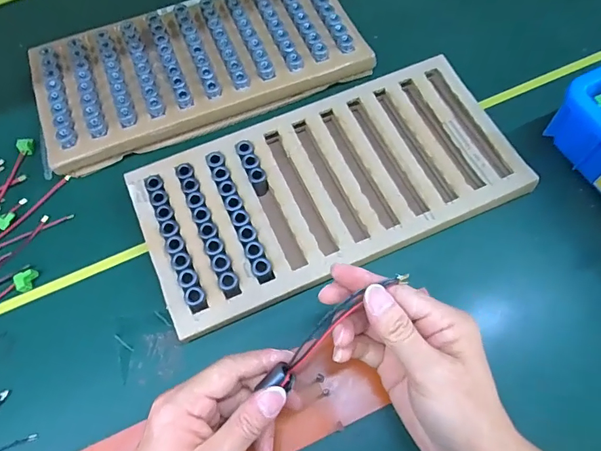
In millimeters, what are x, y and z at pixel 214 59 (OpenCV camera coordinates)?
(-96, -183, 471)

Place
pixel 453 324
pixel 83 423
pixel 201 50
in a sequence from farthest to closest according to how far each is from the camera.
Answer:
pixel 201 50
pixel 83 423
pixel 453 324

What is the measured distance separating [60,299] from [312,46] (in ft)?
1.20

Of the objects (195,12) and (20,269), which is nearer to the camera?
(20,269)

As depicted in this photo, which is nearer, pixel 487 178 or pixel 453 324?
pixel 453 324

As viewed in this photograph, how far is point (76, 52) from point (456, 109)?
16.67 inches

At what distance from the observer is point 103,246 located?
0.43 metres

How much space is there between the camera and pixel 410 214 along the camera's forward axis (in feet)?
1.31

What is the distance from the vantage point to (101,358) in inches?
14.88

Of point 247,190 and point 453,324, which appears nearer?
point 453,324

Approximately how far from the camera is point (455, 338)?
0.893 feet

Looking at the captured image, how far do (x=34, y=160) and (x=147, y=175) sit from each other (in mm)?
147

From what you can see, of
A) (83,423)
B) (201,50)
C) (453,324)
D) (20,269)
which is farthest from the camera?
(201,50)

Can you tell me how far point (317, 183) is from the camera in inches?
16.33

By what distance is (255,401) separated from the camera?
289mm

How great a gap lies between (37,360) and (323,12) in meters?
0.46

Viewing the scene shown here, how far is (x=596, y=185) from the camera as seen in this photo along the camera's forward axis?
1.357 feet

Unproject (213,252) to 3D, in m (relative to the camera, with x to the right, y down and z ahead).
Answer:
(-0.078, 0.024, 0.381)

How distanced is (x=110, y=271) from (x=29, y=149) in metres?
0.18

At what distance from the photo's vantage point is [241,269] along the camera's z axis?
378 mm

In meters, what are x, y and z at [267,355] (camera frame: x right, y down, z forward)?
(-0.024, 0.094, 0.306)

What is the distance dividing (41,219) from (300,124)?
0.28 m

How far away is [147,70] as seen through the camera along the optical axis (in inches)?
18.38
